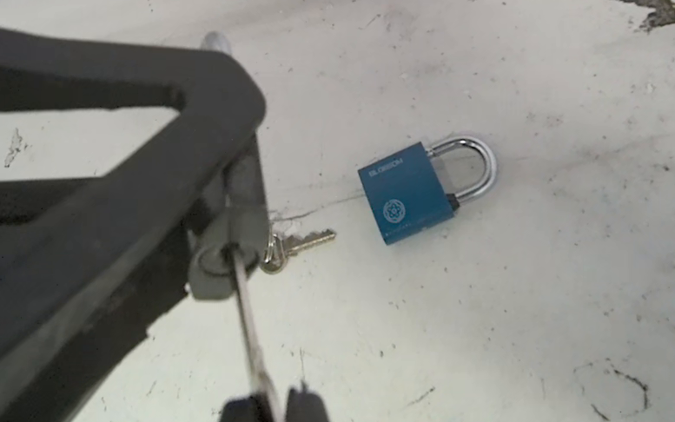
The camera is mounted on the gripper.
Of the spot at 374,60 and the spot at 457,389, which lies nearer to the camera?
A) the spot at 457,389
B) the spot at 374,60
A)
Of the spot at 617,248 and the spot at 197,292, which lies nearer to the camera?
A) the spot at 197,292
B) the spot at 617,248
A)
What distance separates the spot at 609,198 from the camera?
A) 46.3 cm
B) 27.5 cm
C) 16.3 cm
B)
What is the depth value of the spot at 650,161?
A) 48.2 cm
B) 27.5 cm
B)
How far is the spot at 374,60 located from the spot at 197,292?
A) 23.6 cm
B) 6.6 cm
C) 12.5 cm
A)
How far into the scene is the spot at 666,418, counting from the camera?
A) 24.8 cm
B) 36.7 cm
A)
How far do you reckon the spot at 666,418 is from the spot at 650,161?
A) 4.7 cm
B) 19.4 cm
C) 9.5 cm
C)
